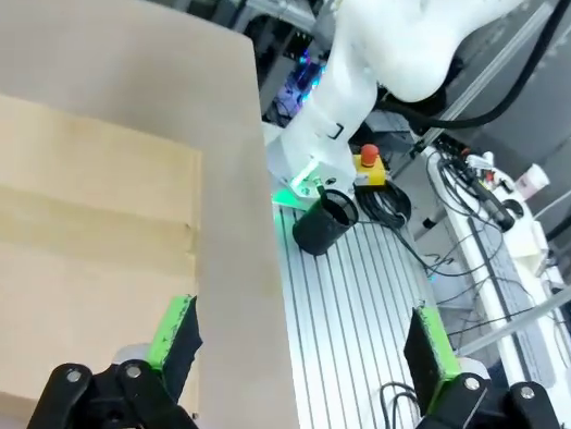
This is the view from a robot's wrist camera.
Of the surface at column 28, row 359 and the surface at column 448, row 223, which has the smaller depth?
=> surface at column 28, row 359
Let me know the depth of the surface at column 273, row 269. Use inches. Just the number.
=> 18.4
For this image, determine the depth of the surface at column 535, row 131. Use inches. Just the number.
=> 85.1
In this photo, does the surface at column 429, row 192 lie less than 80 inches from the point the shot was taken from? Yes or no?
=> Yes.
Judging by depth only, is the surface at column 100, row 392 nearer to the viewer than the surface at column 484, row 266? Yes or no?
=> Yes.
